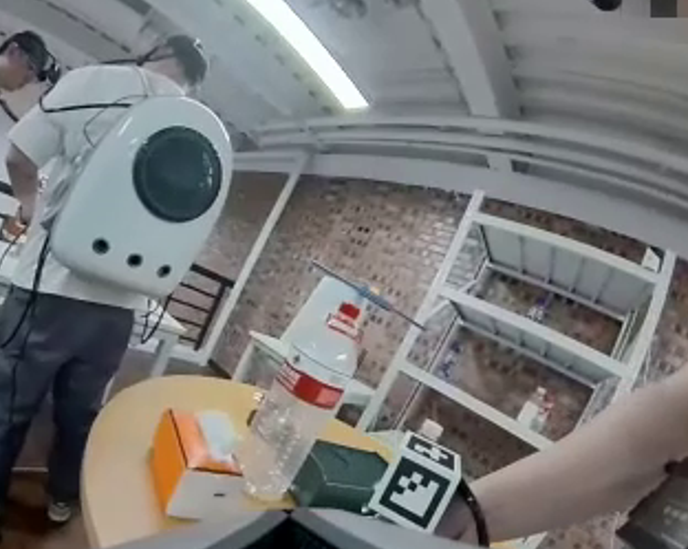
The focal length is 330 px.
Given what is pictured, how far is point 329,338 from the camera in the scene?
1.552 feet

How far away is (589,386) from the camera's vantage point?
1.638 meters

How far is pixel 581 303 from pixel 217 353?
316.5cm

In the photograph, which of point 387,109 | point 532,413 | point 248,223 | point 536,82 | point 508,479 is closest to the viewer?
point 508,479

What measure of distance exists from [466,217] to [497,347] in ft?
2.670

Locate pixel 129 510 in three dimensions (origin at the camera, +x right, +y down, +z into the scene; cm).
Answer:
(-23.3, 25.6, 25.7)

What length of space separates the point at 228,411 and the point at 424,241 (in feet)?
7.163

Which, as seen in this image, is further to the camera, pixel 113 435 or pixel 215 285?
pixel 215 285

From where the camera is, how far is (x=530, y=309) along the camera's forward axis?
6.553 feet

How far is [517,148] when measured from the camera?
83.43 inches

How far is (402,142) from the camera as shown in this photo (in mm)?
2734

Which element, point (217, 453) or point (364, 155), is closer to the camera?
point (217, 453)

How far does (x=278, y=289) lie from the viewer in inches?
124.30

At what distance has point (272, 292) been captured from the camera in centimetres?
318.4

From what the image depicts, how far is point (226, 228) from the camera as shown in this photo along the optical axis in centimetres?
394.3

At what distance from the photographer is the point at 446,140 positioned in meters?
2.422

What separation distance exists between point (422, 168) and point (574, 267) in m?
1.564

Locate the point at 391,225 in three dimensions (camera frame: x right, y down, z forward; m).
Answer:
(0.387, -0.397, 2.800)

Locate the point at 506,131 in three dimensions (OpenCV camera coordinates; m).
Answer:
(1.021, -0.916, 2.059)

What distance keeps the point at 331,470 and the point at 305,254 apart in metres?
2.730

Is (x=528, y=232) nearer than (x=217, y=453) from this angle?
No

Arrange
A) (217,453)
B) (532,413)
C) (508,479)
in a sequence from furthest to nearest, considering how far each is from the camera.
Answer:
(532,413) → (217,453) → (508,479)

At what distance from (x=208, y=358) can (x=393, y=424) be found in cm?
213.0
